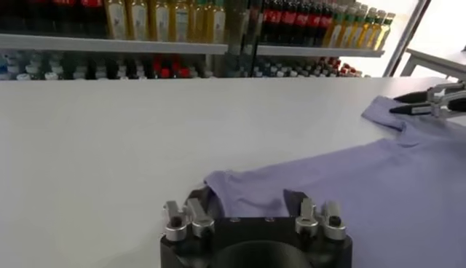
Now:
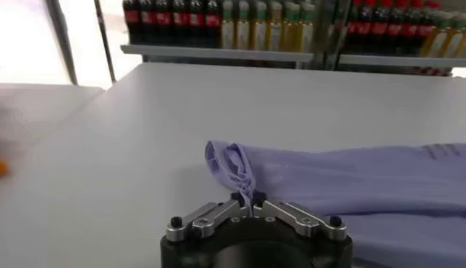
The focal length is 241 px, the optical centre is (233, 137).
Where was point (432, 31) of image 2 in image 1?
[331, 23]
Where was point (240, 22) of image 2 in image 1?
[134, 3]
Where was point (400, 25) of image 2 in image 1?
[306, 15]
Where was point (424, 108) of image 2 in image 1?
[385, 130]
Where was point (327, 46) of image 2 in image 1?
[242, 36]
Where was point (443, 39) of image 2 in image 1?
[339, 31]
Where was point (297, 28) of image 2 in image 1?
[207, 13]
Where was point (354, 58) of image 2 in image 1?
[269, 49]
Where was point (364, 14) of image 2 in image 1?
[275, 1]
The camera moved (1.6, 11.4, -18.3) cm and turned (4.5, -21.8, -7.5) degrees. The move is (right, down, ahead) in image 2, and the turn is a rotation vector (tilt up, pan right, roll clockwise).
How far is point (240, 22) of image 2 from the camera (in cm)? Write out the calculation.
Same point in image 1: (134, 3)
Lens distortion: small
Corrected for the turn = (134, 3) rotated by (-4.5, 21.8, 7.5) degrees = (247, 29)
Disparity in x = 247 - 240 = 7 px, too small to triangulate
Depth ≈ 106.9 cm
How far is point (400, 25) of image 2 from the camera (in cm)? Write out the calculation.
Same point in image 1: (306, 15)
Lens distortion: small
Corrected for the turn = (306, 15) rotated by (-4.5, 21.8, 7.5) degrees = (439, 32)
Disparity in x = 439 - 400 = 39 px
Pixels from centre = 439 - 233 = 206 px
Depth = (focal length × move right - pixels from centre × move ahead) / disparity = (241 × 1.6 - 206 × (-18.3)) / 39 = (385.6 - (-3769.8)) / 39 = 4155.4 / 39 = 106.5 cm
